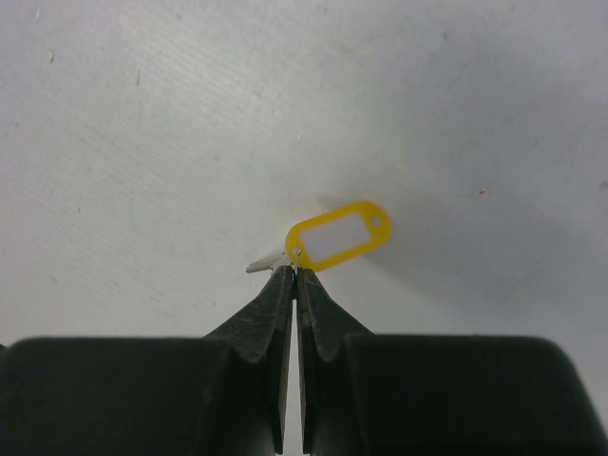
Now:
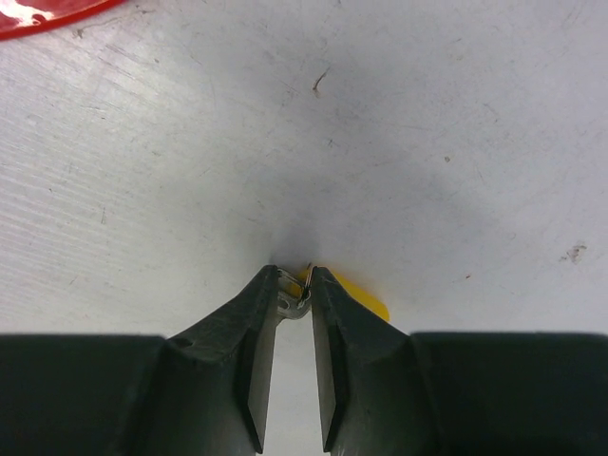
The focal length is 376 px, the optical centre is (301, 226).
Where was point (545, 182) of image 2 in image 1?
[570, 68]
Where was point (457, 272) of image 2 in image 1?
[468, 180]
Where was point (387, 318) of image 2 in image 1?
[388, 225]
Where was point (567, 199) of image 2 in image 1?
[603, 94]
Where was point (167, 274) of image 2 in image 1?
[183, 139]
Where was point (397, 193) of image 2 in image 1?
[393, 68]
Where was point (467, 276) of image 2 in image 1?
[481, 188]
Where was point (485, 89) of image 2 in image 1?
out of view
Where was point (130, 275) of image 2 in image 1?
[155, 136]
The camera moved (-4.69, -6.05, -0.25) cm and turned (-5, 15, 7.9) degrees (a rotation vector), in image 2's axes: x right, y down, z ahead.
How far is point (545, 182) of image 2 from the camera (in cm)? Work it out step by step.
Same point in image 1: (570, 68)
Lens distortion: small
With the camera's turn undone = (570, 68) rotated by (5, -15, -7.9) degrees = (427, 25)
Parallax in y = 25 - 182 = -157 px
Pixels from centre = 25 - 226 = -201 px
Depth = (focal length · move down - pixels from centre · move ahead) / parallax = (376 · (-6.05) - (-201) · (-0.25)) / (-157) = (-2274.8 - 50.25) / (-157) = -2325.05 / (-157) = 14.8 cm
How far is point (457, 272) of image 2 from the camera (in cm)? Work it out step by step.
Same point in image 1: (468, 180)
Lens distortion: small
With the camera's turn undone = (468, 180) rotated by (5, -15, -7.9) degrees = (353, 136)
Parallax in y = 136 - 272 = -136 px
Pixels from centre = 136 - 226 = -90 px
Depth = (focal length · move down - pixels from centre · move ahead) / parallax = (376 · (-6.05) - (-90) · (-0.25)) / (-136) = (-2274.8 - 22.5) / (-136) = -2297.3 / (-136) = 16.9 cm
